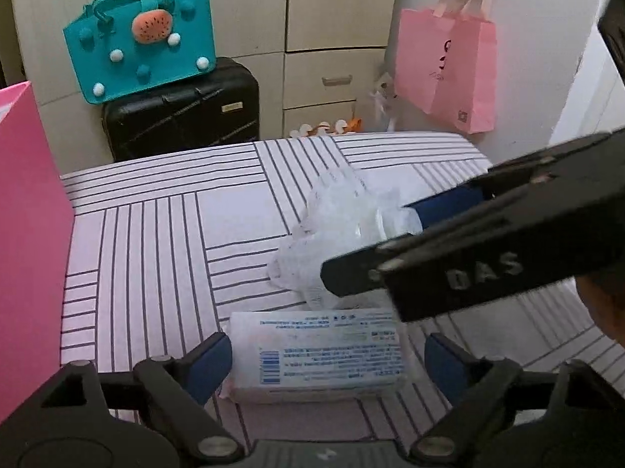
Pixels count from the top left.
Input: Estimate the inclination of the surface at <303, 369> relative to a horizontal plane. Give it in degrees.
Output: 7°
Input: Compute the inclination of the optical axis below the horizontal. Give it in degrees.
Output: 44°
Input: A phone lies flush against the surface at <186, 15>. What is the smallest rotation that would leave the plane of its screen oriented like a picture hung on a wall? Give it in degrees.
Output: 2°
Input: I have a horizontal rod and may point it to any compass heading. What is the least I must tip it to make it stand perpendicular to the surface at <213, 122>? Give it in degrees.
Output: 3°
